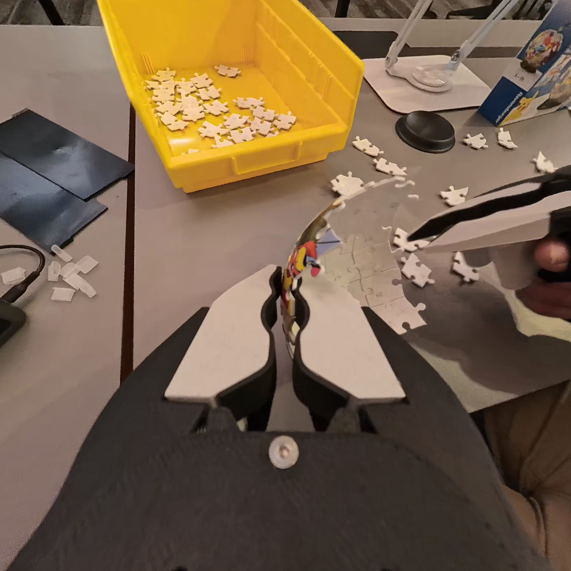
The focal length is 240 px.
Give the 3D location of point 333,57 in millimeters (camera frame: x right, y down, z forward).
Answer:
(52, -245, 258)

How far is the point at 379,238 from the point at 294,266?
97mm

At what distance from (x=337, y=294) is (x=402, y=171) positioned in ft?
0.98

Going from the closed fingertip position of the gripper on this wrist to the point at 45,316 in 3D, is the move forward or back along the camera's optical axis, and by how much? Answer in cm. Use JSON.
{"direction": "forward", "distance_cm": 7.3}

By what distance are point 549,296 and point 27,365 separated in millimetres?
427

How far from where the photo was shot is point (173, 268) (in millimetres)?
237

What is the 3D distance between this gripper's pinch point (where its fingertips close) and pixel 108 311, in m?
0.19

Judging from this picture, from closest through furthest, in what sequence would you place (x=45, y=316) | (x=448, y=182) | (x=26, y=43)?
(x=45, y=316) < (x=448, y=182) < (x=26, y=43)

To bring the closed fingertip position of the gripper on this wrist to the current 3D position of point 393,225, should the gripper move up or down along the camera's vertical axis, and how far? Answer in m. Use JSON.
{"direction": "up", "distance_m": 0.061}

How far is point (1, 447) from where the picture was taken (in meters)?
0.17

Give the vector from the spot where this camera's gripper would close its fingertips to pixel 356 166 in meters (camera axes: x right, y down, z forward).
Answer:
(0.095, -0.149, 0.179)

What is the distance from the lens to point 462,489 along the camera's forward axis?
0.05 metres

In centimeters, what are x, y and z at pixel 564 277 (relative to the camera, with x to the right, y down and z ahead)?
(19.5, -0.5, 16.8)

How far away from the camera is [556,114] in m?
0.42

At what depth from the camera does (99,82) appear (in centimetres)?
37.0

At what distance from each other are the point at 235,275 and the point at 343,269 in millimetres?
110

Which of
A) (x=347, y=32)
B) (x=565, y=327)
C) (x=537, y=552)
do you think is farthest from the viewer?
(x=347, y=32)

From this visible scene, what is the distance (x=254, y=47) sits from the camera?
1.286 ft

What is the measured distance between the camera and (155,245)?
0.24 meters

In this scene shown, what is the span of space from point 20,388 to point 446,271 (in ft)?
1.33

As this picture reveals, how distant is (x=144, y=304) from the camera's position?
21.8cm

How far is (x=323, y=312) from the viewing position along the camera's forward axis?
0.300 feet

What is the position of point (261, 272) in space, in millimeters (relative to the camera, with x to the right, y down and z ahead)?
(-12, -6, 116)

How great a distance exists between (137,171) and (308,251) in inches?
11.44

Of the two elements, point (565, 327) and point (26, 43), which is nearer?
point (565, 327)

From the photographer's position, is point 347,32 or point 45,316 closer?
point 45,316

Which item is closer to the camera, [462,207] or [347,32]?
[462,207]
